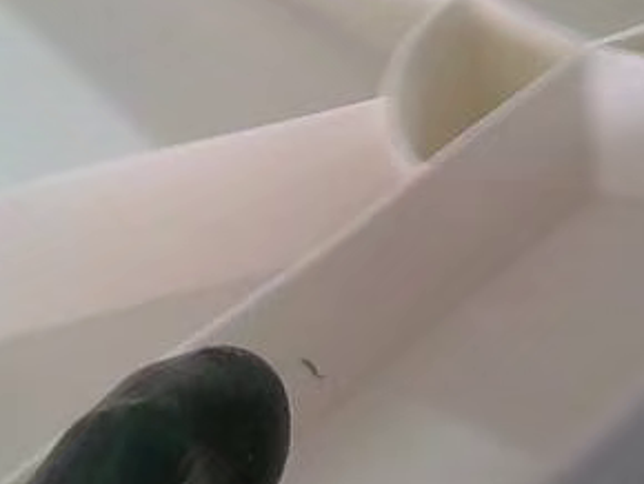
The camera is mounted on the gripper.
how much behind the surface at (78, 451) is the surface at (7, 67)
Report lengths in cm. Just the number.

18.8

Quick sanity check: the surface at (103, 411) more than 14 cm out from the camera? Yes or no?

No

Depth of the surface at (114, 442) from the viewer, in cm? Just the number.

7.1

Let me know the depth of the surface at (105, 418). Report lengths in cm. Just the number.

7.4

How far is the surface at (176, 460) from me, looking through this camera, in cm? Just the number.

7.5

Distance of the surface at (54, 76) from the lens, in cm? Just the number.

25.0

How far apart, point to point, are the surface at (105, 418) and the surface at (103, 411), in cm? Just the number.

0.4

